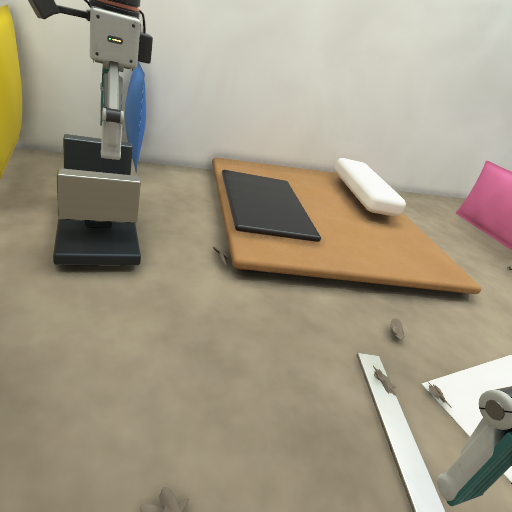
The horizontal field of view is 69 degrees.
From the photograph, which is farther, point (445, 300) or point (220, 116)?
point (220, 116)

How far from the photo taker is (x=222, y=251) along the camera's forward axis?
2.730ft

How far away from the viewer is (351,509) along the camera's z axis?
0.45 m

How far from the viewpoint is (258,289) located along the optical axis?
0.78 m

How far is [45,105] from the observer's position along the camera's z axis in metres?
1.03

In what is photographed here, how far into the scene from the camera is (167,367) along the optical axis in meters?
0.56

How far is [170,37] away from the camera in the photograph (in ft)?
3.39

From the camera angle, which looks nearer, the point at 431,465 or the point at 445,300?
the point at 431,465

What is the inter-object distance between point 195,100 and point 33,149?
492mm

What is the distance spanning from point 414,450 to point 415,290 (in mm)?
481

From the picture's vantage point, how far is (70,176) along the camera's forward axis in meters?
0.65

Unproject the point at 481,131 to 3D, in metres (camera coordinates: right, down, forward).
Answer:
(0.972, -0.537, 1.610)

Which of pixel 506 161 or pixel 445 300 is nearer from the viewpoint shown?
pixel 445 300

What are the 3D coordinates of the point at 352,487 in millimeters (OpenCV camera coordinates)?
(123, 294, 474)

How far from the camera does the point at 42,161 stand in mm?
1027

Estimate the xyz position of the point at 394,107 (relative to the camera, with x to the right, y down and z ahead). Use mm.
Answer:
(518, -556, 1398)

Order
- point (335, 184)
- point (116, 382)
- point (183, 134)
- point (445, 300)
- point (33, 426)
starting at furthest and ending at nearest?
point (335, 184) > point (183, 134) > point (445, 300) > point (116, 382) > point (33, 426)

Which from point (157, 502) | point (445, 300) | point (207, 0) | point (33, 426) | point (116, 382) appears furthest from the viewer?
point (207, 0)

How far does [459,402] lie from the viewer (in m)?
0.64

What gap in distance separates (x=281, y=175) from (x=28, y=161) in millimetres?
756

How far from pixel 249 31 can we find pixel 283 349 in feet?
3.05

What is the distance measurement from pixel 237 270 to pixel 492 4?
133.3 cm

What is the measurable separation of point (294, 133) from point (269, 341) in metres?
0.89
